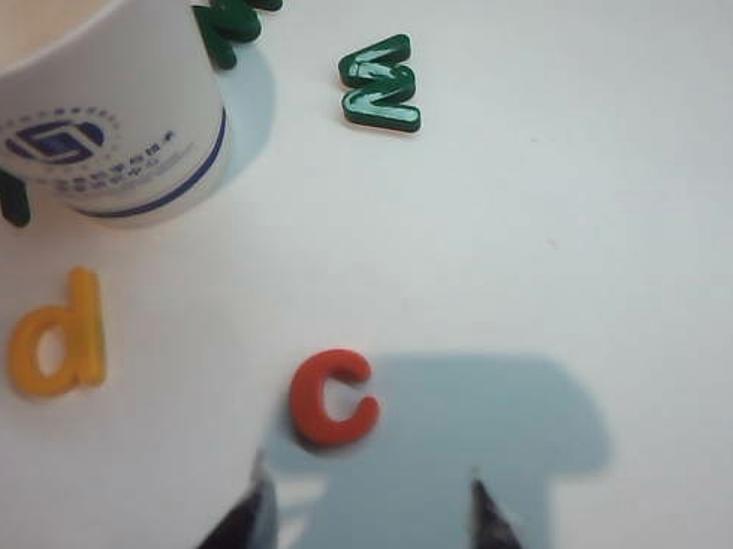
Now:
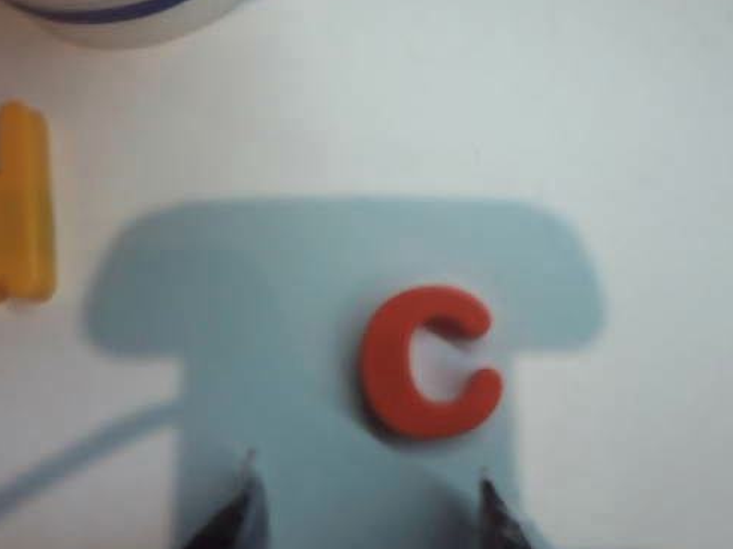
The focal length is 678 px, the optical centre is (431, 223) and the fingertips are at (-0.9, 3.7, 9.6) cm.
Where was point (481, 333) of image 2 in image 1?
[366, 377]
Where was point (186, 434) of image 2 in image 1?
[190, 459]
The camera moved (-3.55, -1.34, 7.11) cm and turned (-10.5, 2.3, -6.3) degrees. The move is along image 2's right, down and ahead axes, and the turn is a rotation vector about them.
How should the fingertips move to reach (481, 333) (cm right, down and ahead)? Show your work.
Same point in image 1: (366, 377)
Lens distortion: small
With the camera's turn undone = (366, 377) rotated by (10.5, -2.3, 6.3) degrees = (331, 242)
Shift in x = 331 - 481 = -150 px
Pixels from centre = 331 - 431 = -100 px
Depth = (focal length * move right - pixels from centre * move ahead) / shift = (678 * (-3.55) - (-100) * 7.11) / (-150) = (-2406.9 - (-711)) / (-150) = -1695.9 / (-150) = 11.3 cm
Right of the camera = (x - centre x) * depth / focal length = (481 - 431) * 11.3 / 678 = 0.8 cm
Down from the camera = (y - centre y) * depth / focal length = (333 - 223) * 11.3 / 678 = 1.8 cm
Offset = (right, down, depth) - fingertips = (0.8, 1.8, 11.3) - (-0.9, 3.7, 9.6) = (1.7, -1.9, 1.7) cm
Between the fingers? no
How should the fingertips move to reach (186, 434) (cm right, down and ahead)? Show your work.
Same point in image 1: (190, 459)
Lens distortion: small
With the camera's turn undone = (190, 459) rotated by (10.5, -2.3, 6.3) degrees = (152, 301)
Shift in y = 301 - 434 = -133 px
Pixels from centre = 301 - 223 = 78 px
Depth = (focal length * move down - pixels from centre * move ahead) / shift = (678 * (-1.34) - 78 * 7.11) / (-133) = (-908.52 - 554.58) / (-133) = -1463.1 / (-133) = 11.0 cm
Right of the camera = (x - centre x) * depth / focal length = (186 - 431) * 11.0 / 678 = -4.0 cm
Down from the camera = (y - centre y) * depth / focal length = (434 - 223) * 11.0 / 678 = 3.4 cm
Offset = (right, down, depth) - fingertips = (-4.0, 3.4, 11.0) - (-0.9, 3.7, 9.6) = (-3.1, -0.3, 1.4) cm
Between the fingers? maybe
